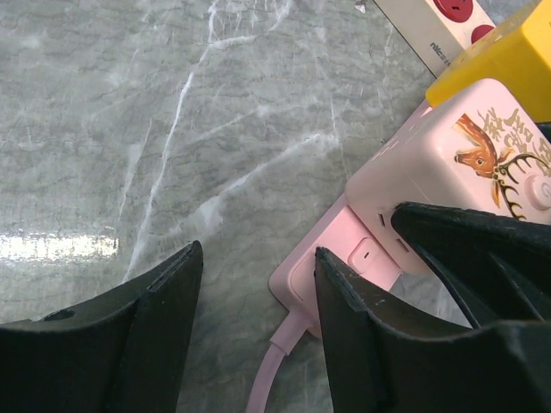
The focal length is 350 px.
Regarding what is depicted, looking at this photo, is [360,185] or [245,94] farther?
[245,94]

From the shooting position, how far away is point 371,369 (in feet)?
0.22

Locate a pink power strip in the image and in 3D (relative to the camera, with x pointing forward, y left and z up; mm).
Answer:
(342,231), at (160, -31, -11)

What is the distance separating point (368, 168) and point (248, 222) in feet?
0.21

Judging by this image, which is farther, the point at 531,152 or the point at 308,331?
the point at 308,331

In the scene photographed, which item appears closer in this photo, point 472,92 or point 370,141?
point 472,92

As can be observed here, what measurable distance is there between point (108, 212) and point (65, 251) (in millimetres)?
23

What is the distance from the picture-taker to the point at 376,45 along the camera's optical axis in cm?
24.4

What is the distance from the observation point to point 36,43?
0.510 feet

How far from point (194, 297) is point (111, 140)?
3.22 inches

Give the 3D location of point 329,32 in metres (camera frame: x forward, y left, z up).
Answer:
(0.229, -0.035, 0.114)

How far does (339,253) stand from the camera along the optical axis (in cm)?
15.7

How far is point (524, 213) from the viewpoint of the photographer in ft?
0.41

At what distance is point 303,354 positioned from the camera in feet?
0.56

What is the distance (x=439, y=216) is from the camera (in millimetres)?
122

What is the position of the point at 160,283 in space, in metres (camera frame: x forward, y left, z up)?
(0.098, 0.032, -0.022)

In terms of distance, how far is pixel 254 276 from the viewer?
0.558ft

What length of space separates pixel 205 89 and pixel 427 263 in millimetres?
136
